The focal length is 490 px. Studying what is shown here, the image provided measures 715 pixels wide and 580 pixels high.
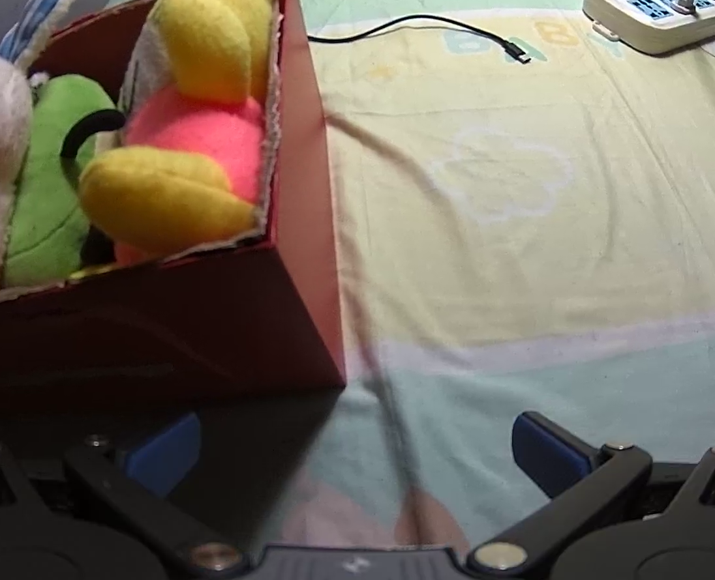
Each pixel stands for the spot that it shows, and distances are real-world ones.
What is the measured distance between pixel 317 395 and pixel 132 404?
3.94 inches

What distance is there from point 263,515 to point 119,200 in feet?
0.526

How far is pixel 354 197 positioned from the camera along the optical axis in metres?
0.293

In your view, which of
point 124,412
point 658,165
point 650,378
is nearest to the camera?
point 650,378

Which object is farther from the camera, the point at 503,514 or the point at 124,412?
the point at 124,412

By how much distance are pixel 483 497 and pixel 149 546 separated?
17.5 centimetres

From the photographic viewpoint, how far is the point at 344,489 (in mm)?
213

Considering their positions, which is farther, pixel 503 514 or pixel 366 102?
pixel 366 102

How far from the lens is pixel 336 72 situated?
14.07 inches

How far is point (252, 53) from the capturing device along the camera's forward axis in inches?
6.69

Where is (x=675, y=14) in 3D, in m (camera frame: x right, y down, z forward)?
(0.285, -0.249, 0.313)

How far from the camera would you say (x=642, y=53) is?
336 millimetres

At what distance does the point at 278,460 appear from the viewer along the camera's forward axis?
0.730 feet

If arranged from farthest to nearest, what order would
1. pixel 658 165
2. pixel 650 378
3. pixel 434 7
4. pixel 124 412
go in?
1. pixel 434 7
2. pixel 658 165
3. pixel 124 412
4. pixel 650 378

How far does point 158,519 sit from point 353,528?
6.21 inches

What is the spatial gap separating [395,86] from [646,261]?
0.215 metres

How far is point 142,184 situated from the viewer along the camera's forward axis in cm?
12.2

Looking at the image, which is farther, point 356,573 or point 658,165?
point 658,165

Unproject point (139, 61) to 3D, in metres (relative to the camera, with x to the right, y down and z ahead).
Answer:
(-0.095, -0.100, 0.179)

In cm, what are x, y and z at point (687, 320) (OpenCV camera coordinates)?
(18.6, 1.7, 22.7)

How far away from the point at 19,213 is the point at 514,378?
24.8 centimetres

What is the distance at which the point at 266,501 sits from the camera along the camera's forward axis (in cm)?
21.3

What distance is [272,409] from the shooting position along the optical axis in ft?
0.771
